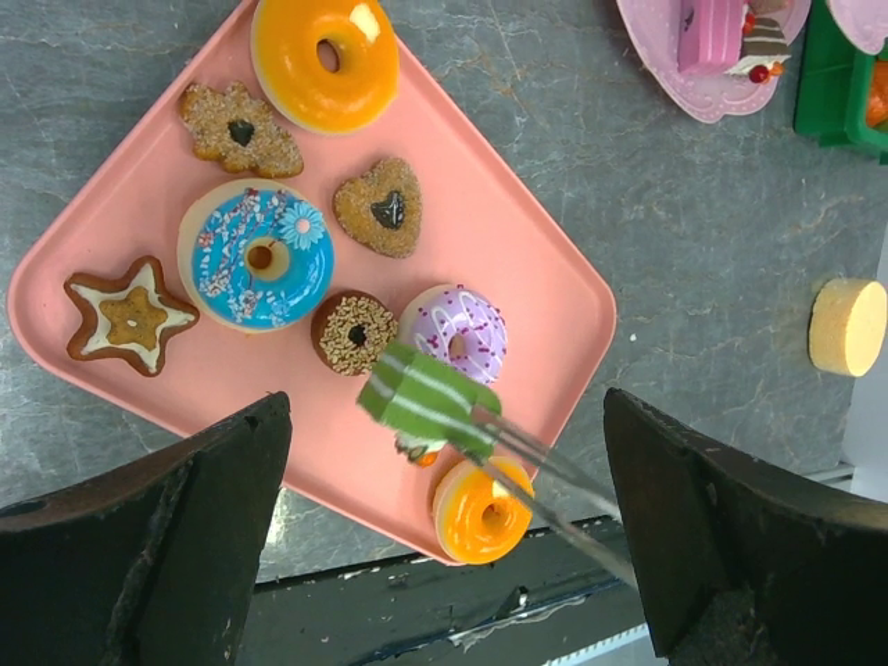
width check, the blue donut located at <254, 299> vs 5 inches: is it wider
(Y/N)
N
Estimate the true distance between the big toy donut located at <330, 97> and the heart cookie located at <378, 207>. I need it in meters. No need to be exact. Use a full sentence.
Going straight from the big toy donut located at <330, 97> to the heart cookie located at <378, 207> covers 0.06 meters.
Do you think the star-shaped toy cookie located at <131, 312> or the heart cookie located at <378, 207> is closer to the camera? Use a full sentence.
Depth-wise, of the star-shaped toy cookie located at <131, 312> and the heart cookie located at <378, 207>, the nearer is the star-shaped toy cookie.
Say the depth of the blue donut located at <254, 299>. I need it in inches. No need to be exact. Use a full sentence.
Seen from the camera, the blue donut located at <254, 299> lies at a depth of 9 inches.
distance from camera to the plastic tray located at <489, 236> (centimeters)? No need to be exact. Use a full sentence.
Measured from the camera, the plastic tray located at <489, 236> is 34 centimeters away.
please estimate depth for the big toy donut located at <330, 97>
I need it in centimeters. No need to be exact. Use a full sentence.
Seen from the camera, the big toy donut located at <330, 97> lies at a depth of 24 centimeters.
